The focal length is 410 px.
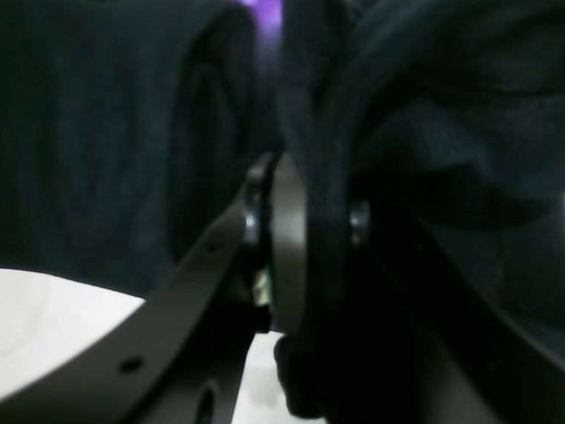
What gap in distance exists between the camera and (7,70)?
26.4cm

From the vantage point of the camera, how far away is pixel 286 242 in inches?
3.71

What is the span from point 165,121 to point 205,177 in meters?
0.037

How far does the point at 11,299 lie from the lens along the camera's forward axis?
11.75 inches

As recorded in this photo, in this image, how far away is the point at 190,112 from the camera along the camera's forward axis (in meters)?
0.232

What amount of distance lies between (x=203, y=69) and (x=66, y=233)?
13.2cm

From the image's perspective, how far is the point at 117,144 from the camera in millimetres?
247

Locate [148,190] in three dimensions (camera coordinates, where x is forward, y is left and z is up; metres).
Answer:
(0.241, 0.075, 0.012)

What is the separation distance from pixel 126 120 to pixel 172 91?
36 mm

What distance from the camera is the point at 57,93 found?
25.6 centimetres

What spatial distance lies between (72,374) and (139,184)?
19.7 cm

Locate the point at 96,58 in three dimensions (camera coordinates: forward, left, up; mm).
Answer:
(251, 107, 89)

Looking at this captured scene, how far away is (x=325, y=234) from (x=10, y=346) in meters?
0.305

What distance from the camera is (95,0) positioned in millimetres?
257

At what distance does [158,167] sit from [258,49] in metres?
0.085

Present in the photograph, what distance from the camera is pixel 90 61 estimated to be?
0.252 m

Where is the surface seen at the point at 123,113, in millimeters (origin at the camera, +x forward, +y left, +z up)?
(245, 91, 56)

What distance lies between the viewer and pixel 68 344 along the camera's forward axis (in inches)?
11.22
